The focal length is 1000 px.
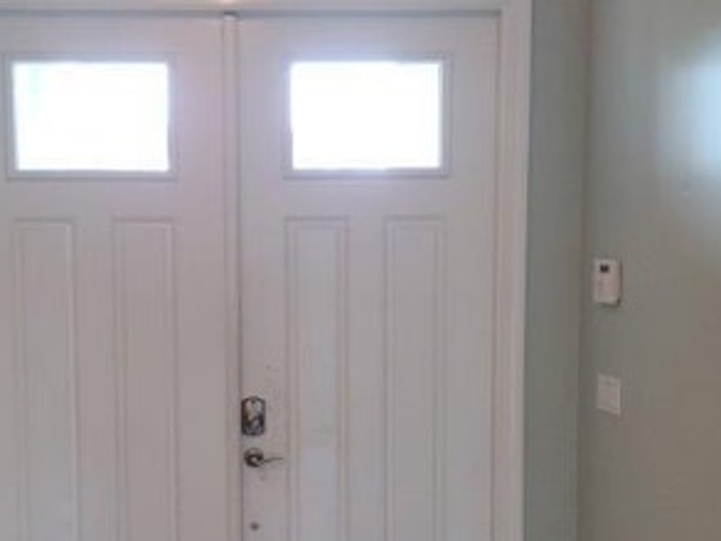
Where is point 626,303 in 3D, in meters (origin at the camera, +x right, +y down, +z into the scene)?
(0.75, 0.10, 2.95)

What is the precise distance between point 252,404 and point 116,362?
46cm

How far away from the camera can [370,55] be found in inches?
131

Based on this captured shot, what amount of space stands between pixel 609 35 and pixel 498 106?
0.39 meters

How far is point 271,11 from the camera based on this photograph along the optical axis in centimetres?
326

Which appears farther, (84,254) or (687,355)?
(84,254)

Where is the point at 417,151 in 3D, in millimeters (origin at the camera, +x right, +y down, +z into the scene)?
(177, -383, 3353)

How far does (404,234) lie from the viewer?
332cm

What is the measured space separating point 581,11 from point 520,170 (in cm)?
54

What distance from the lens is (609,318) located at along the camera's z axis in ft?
10.1

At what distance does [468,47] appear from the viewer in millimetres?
3364

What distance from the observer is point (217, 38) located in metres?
3.25

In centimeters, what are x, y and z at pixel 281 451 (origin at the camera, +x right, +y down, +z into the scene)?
(-26, 60, 326)

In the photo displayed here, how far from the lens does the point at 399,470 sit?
3305mm

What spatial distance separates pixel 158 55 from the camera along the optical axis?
3232 mm

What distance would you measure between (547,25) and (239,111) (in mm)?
1017

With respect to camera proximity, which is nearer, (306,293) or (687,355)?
(687,355)

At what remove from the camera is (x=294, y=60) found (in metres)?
3.30

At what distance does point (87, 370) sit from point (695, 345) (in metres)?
1.82

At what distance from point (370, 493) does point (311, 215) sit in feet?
3.08
